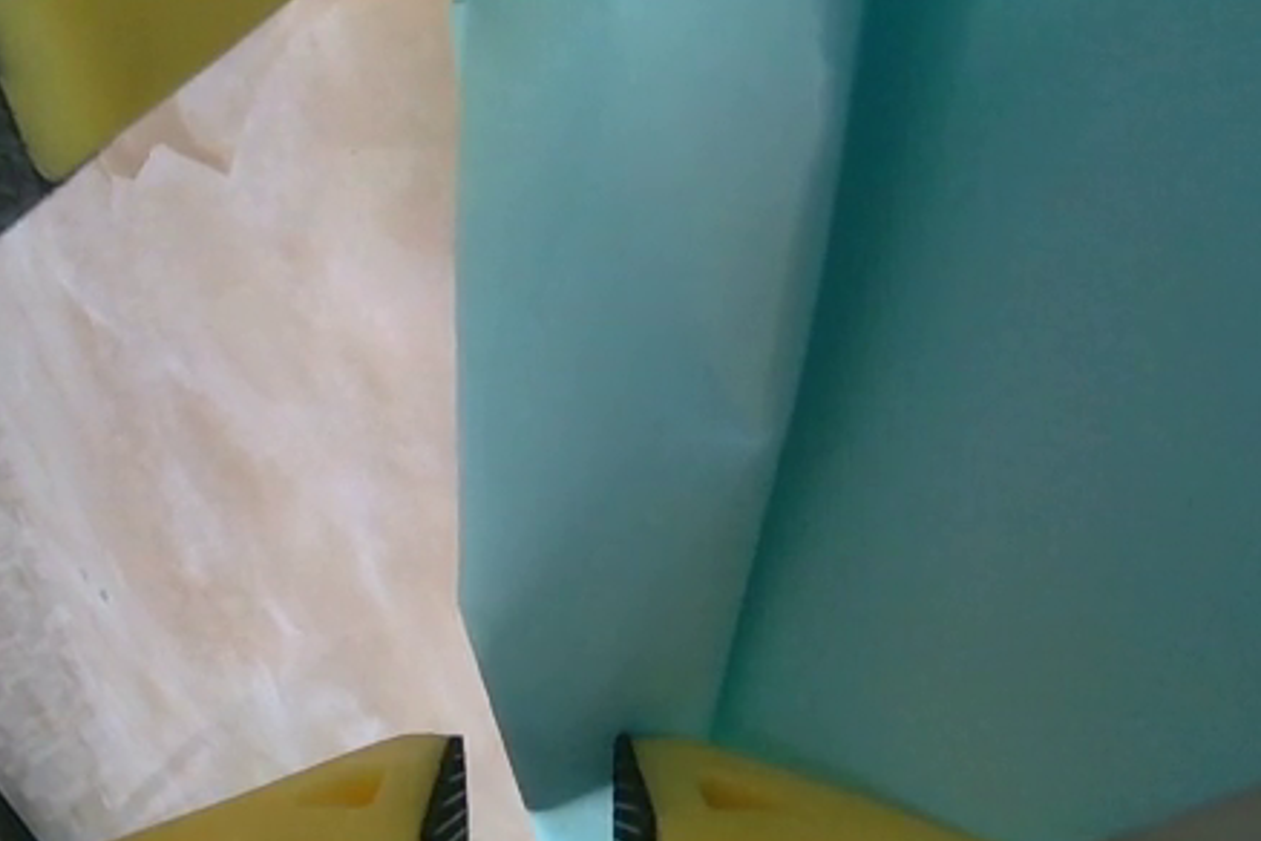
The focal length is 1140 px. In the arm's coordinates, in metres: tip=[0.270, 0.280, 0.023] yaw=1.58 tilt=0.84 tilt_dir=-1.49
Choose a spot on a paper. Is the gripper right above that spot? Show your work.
Paper: at (997, 234)
Where the gripper would land: (619, 733)
Gap right in the image ≈ 0.021 m
Gap up in the image ≈ 0.052 m
Image right, in the arm's axes = (cos(yaw), sin(yaw)) = (cos(1.58), sin(1.58)) = (-0.009, 1.000)
Image up, in the arm's axes = (-sin(yaw), cos(yaw)) = (-1.000, -0.009)
Move = gap right · image right + gap up · image up = 0.021 · (-0.009, 1.000) + 0.052 · (-1.000, -0.009) = (-0.052, 0.021) m
New position = tip + move = (0.270, 0.280) + (-0.052, 0.021) = (0.218, 0.301) m
Distance to move = √((-0.052)² + 0.021²) = 0.056 m
Lined up (within 0.02 m)? 0.056 ≥ 0.02, so no
